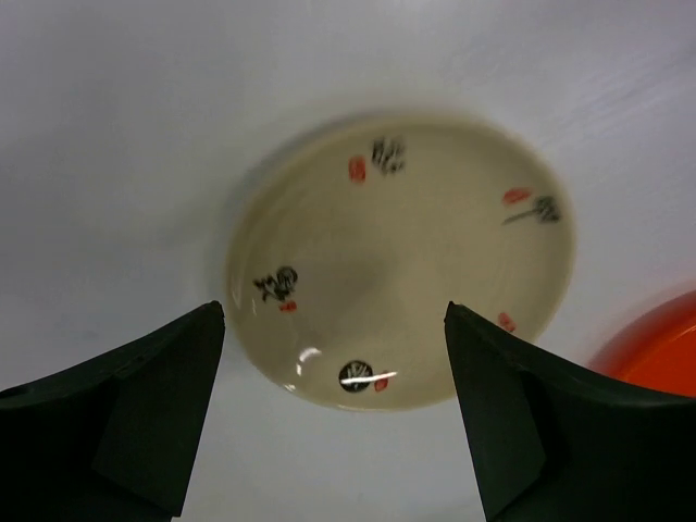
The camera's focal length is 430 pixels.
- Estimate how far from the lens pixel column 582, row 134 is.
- 0.172m
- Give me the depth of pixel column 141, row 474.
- 0.093m
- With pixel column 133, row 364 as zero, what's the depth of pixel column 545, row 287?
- 0.120m
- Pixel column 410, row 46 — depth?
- 0.148m
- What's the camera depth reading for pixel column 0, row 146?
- 0.149m
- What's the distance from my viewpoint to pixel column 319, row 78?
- 0.150m
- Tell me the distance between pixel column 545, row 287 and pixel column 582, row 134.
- 0.076m
